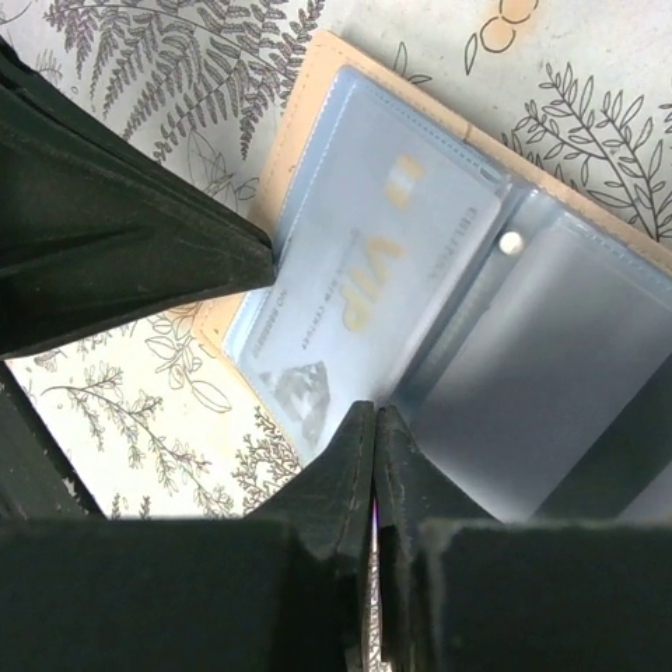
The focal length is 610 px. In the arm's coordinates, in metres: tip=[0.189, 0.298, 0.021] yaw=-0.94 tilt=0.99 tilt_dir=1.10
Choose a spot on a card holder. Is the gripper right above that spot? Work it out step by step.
Card holder: pixel (611, 398)
Going straight down, the gripper lands at: (411, 409)
Offset right in the image ≈ 0.053 m
Offset up in the image ≈ 0.007 m
Image right, in the arm's axes = (cos(yaw), sin(yaw)) = (cos(-0.94), sin(-0.94)) = (0.590, -0.808)
Image up, in the arm's axes = (-sin(yaw), cos(yaw)) = (0.808, 0.590)
Move = offset right · image right + offset up · image up = 0.053 · (0.590, -0.808) + 0.007 · (0.808, 0.590) = (0.037, -0.039) m
New position = tip + move = (0.189, 0.298) + (0.037, -0.039) = (0.226, 0.259) m
Distance to move = √(0.037² + (-0.039)²) = 0.054 m
Lined up (within 0.02 m)? 0.054 ≥ 0.02, so no
